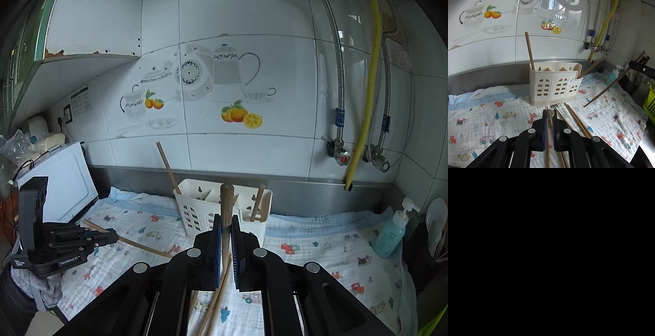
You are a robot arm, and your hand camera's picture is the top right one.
Input: Which object lies further away from the lens, the teal pump bottle at (613, 75) or the patterned cloth at (488, 112)? Reply in plain English.
Output: I think the teal pump bottle.
Input: What's the distance from my viewpoint to the cream utensil holder at (555, 84)? Reply in plain English.
Output: Maybe 0.299 metres.
Input: What's the additional depth of the point at (510, 13) compared with the point at (564, 140)? Reply in plain English.
Output: About 0.176 metres further away.
